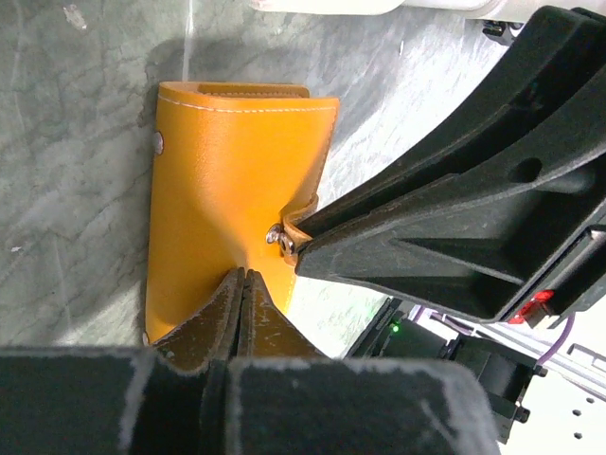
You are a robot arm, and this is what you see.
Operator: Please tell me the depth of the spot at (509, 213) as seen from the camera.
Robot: 0.151 m
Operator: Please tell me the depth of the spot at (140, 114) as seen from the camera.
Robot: 0.112 m
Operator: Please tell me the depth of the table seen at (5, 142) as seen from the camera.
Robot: 0.085 m
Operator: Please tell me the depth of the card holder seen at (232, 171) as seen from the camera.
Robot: 0.119 m
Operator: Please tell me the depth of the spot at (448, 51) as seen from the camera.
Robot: 0.300 m
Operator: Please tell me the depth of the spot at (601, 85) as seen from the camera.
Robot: 0.122 m
